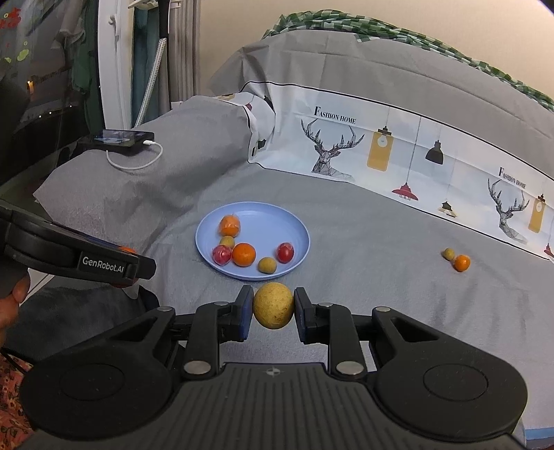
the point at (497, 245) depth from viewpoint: 50.9 centimetres
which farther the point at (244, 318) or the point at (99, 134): the point at (99, 134)
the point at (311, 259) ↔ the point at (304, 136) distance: 45.6 centimetres
